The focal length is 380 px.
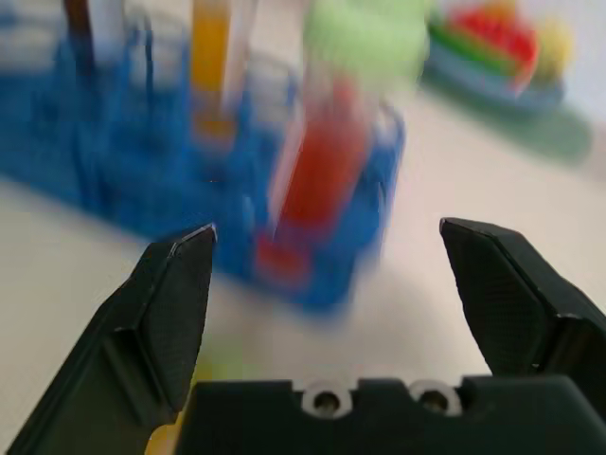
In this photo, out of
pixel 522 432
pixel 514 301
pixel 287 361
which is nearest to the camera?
pixel 522 432

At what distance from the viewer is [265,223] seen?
15.1cm

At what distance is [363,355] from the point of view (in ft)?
0.536

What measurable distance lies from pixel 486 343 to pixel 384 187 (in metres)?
0.108

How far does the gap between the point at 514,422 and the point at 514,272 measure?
0.033 m

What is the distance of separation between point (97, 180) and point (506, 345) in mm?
156

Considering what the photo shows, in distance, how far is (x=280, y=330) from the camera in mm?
163

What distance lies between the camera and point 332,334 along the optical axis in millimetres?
168

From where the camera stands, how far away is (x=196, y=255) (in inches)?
3.57

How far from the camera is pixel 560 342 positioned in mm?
62

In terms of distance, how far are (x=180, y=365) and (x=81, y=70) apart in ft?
0.557

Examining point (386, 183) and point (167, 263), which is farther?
point (386, 183)

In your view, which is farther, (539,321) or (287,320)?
(287,320)

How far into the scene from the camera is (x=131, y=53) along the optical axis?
8.00 inches

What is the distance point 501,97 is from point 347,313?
13.15 inches

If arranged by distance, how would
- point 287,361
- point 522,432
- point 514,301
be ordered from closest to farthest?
1. point 522,432
2. point 514,301
3. point 287,361

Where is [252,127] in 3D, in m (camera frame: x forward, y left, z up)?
(0.188, 0.023, 0.050)

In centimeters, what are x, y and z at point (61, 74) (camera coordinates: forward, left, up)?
(17.5, 11.3, 7.2)

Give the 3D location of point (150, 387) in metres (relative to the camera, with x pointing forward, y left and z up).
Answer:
(0.068, 0.027, -0.029)

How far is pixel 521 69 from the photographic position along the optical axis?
0.396m

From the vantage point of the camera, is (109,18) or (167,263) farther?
(109,18)

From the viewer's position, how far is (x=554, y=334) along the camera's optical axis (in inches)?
2.43
